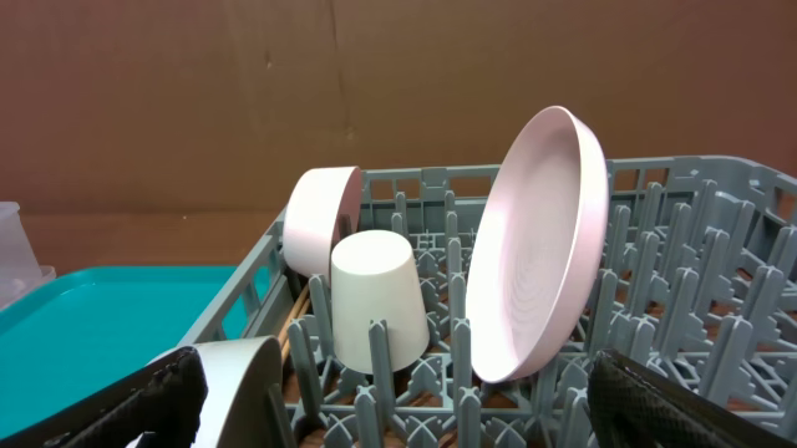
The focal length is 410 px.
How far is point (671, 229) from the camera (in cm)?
38.4
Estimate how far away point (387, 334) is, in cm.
27.5
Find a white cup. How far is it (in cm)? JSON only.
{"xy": [375, 274], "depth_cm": 26.1}
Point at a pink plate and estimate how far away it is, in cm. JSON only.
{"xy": [538, 249], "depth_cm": 28.9}
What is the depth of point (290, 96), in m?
0.583
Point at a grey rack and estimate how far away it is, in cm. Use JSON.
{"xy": [690, 253], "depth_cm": 39.7}
